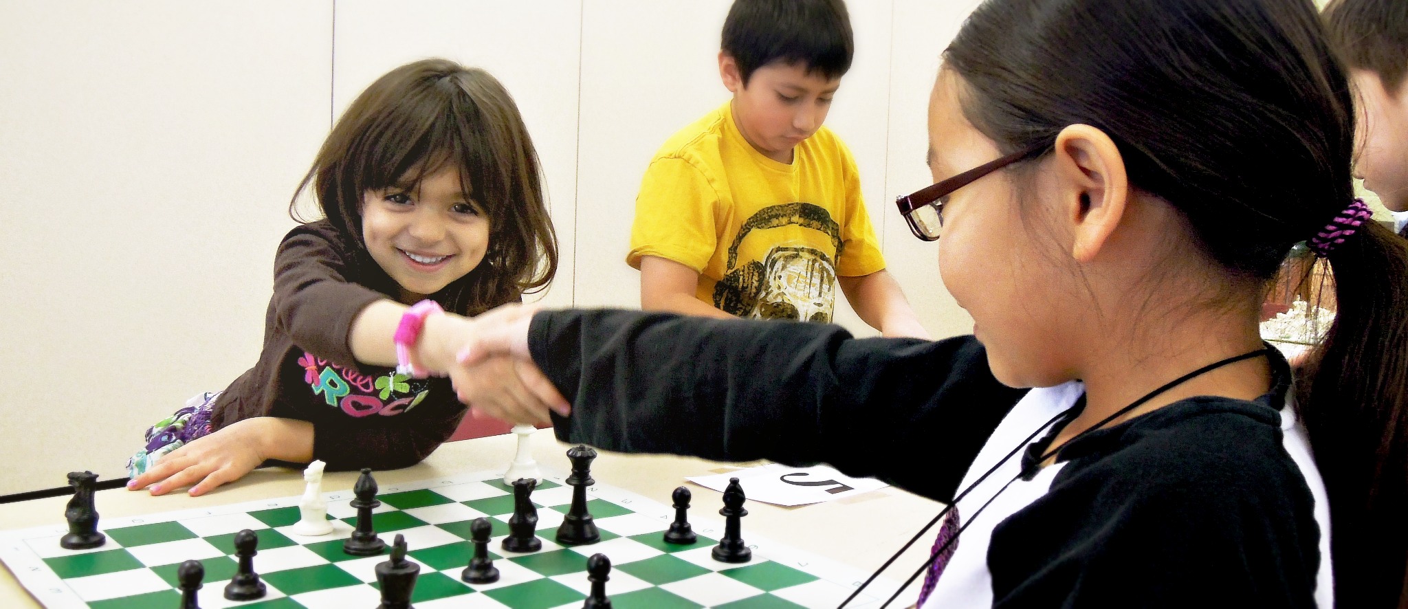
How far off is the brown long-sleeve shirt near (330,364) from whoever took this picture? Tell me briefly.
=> Maybe 153.8 cm.
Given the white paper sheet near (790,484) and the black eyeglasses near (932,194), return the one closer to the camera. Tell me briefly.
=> The black eyeglasses.
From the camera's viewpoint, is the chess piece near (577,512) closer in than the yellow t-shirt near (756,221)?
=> yes
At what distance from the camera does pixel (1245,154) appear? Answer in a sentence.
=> It's roughly 82.9 cm from the lens.
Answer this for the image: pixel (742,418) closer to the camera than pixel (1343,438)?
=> no
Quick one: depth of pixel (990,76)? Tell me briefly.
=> Maybe 88.6 cm.
